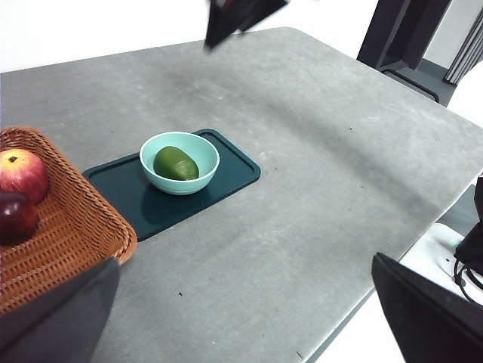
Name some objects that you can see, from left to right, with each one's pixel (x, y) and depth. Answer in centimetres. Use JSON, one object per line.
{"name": "red apple", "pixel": [18, 212], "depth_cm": 40.4}
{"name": "red apple", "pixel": [22, 171], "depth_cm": 43.7}
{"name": "brown wicker basket", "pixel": [78, 229], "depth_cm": 46.2}
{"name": "dark green tray", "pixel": [123, 181], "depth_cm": 55.5}
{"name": "green avocado", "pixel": [170, 162], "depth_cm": 53.6}
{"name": "light green bowl", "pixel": [206, 156], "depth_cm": 57.5}

